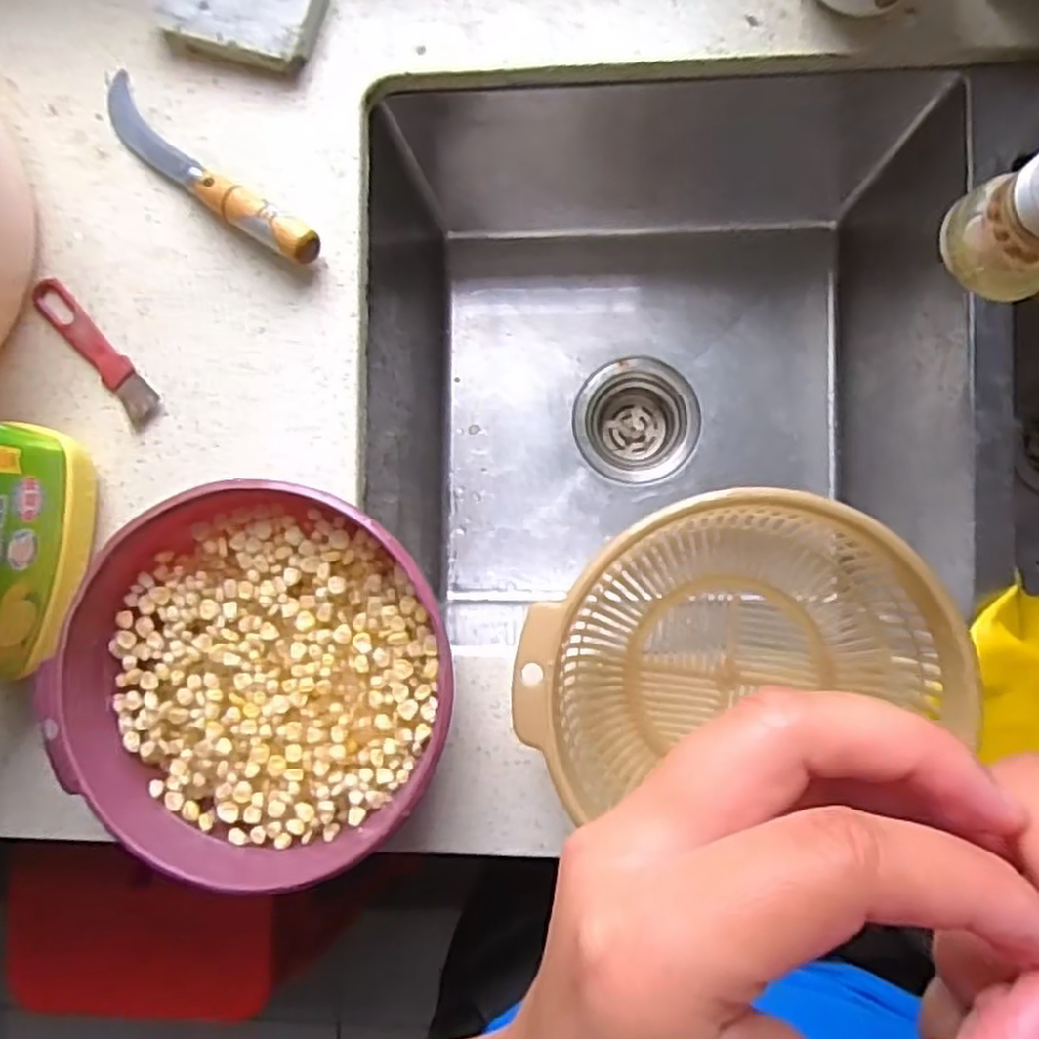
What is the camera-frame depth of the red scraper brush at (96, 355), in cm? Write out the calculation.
Opposite edges: (39, 281), (153, 420)
Real span across the line of sight ≈ 11.4 cm
Apparent span = √((153 - 39)² + (420 - 281)²) = 180 px
Focal length ≈ 750 px
Depth = focal length · real span / apparent span = 750 · 11.4 / 180 = 47.5 cm
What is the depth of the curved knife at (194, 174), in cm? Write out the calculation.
Opposite edges: (107, 90), (312, 263)
Real span across the line of sight ≈ 16.4 cm
Apparent span = √((312 - 107)² + (263 - 90)²) = 268 px
Depth = focal length · real span / apparent span = 750 · 16.4 / 268 = 45.9 cm
